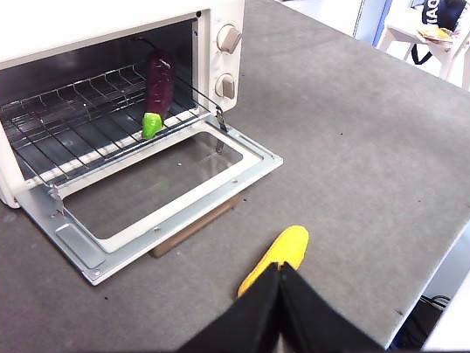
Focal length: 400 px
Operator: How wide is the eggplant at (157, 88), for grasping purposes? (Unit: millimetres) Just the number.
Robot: 36
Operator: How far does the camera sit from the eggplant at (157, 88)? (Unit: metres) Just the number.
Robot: 0.542
